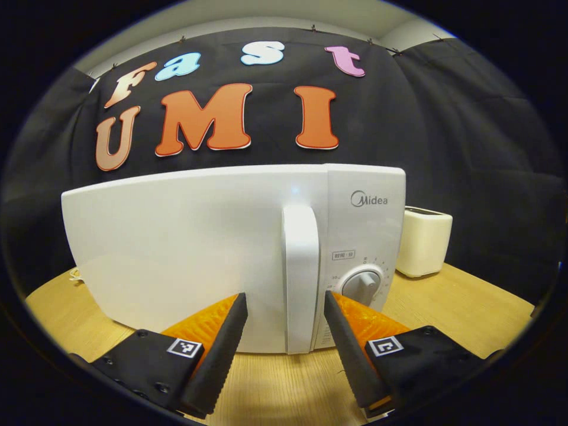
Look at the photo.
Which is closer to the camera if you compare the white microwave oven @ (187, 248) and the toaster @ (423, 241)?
Pretty sure it's the white microwave oven.
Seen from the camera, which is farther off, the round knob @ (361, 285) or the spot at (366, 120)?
The spot at (366, 120) is more distant.
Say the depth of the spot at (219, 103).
Looks like 551 mm.
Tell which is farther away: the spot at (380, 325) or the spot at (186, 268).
Looks like the spot at (186, 268).
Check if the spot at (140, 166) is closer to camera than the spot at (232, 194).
No.
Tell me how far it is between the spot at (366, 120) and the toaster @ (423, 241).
Around 511 mm.
